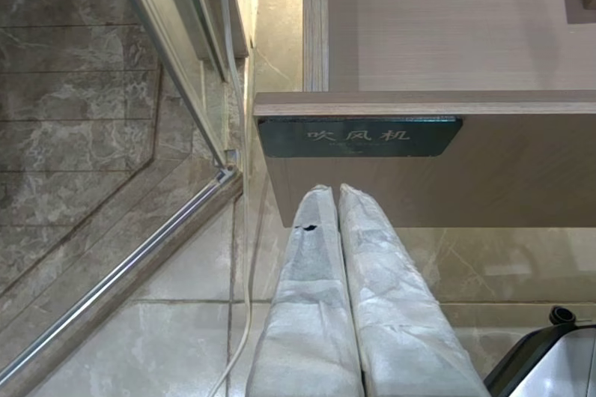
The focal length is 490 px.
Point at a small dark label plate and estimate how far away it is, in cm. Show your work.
Position in the image: (358, 136)
Opposite edges: (260, 137), (455, 136)
Size in pixels = √((455 - 260)² + (137 - 136)²) = 195 px
True size ≈ 10.2 cm
Distance = focal length × true size / size in pixels = 490 × 10.2 / 195 = 25.6 cm
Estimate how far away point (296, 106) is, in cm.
23.3
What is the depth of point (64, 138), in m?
0.671
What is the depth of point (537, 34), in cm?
45.1
